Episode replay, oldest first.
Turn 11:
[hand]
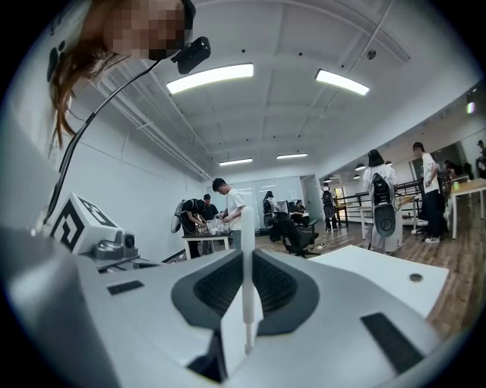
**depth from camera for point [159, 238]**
around 2.27 m

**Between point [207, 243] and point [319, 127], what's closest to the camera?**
point [207, 243]

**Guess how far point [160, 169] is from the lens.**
around 2.60 m

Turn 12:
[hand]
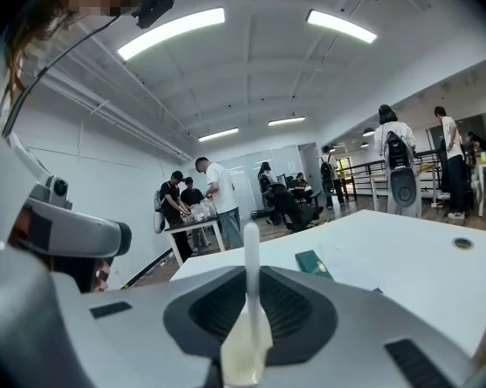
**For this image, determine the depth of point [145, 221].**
around 2.51 m

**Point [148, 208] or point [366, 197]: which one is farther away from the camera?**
point [366, 197]

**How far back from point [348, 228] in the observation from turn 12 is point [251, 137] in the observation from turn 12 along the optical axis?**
around 4.29 m

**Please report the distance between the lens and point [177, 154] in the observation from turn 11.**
around 2.64 m

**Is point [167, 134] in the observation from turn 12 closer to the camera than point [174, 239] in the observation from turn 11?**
no

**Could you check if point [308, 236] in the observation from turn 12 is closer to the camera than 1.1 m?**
yes

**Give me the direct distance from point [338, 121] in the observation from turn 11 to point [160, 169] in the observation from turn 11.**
around 5.85 m

